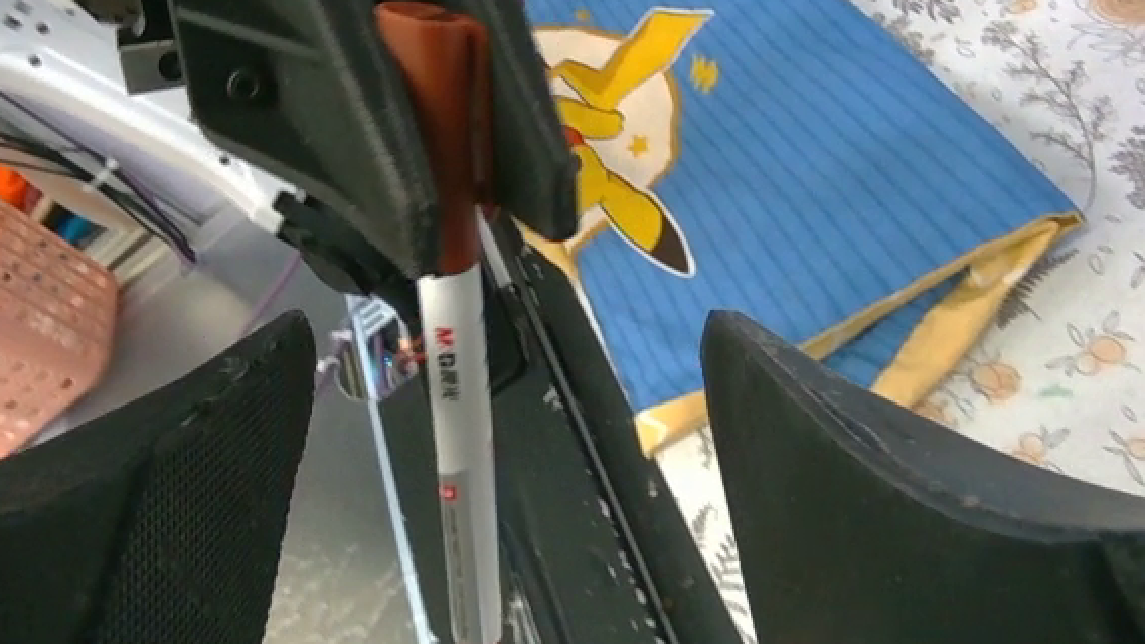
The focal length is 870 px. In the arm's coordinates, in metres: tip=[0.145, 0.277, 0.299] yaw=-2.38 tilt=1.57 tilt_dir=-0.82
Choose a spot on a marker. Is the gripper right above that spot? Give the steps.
Marker: at (435, 41)
Going straight down, the gripper lands at: (512, 323)
Gap right in the picture ≈ 0.020 m, ignoring height (the point only appears left of the landing spot because of the viewpoint)
Gap up in the picture ≈ 0.013 m
Picture right, in the arm's axes = (cos(yaw), sin(yaw)) = (cos(-2.38), sin(-2.38)) = (-0.724, -0.690)
Picture up, in the arm's axes = (-sin(yaw), cos(yaw)) = (0.690, -0.724)
Move = gap right × picture right + gap up × picture up = 0.020 × (-0.724, -0.690) + 0.013 × (0.690, -0.724) = (-0.006, -0.023) m
Goal = tip + move = (0.145, 0.277) + (-0.006, -0.023) = (0.139, 0.254) m
Distance to move = √((-0.006)² + (-0.023)²) = 0.024 m
Lined up (within 0.02 m)? 0.024 ≥ 0.02, so no
